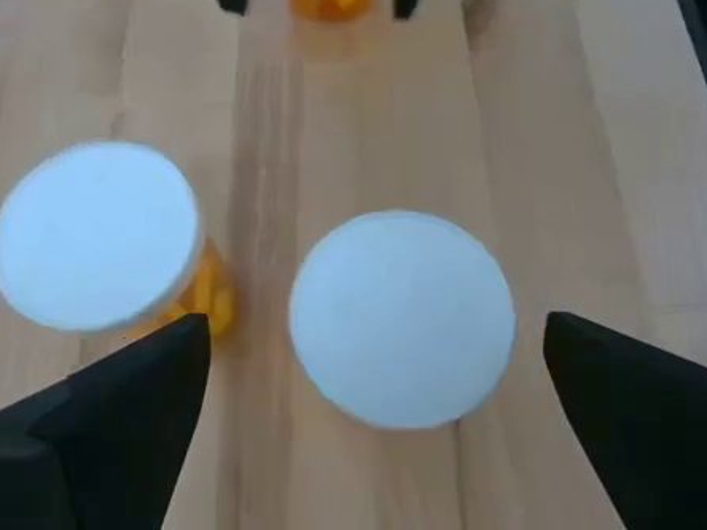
- Are the gripper fingertips closer than 3 cm to the white cap at (402, 306)?
= yes
